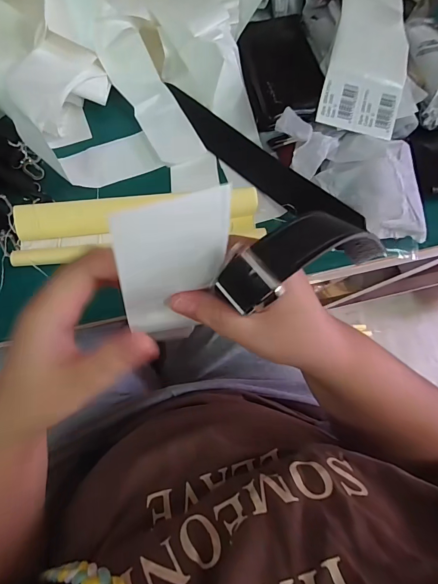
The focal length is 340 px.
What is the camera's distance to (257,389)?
0.43 metres

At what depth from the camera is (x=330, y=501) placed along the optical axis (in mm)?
229

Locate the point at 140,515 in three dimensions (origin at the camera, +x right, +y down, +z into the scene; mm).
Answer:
(-62, 158, 253)

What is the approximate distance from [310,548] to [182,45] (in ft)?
1.59

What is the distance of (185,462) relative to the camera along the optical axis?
282 millimetres

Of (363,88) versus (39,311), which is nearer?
(39,311)

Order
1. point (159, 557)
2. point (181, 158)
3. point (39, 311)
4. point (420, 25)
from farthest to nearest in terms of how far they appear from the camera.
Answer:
point (420, 25) → point (181, 158) → point (159, 557) → point (39, 311)

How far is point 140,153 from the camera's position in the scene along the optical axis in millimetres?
413

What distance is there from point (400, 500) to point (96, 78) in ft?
1.63

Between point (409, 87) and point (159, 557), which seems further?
point (409, 87)

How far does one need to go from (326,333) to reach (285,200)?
22.9 cm

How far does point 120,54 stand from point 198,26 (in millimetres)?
105

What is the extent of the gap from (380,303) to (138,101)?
102.5 cm

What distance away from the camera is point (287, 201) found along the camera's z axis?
0.42 metres

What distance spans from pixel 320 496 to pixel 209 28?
47.0 cm

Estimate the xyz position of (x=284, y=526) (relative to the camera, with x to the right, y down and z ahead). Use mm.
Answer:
(31, 129, 215)

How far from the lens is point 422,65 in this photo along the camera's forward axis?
0.46m

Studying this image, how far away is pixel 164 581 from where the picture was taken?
20.2 cm

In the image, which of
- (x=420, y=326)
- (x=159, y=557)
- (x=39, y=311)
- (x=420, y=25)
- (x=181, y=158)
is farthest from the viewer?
(x=420, y=326)

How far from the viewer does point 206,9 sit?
0.39 meters

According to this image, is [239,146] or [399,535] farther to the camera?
[239,146]

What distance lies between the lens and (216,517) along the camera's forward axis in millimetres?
234

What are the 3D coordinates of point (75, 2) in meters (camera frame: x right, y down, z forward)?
(-0.161, -0.323, 0.327)
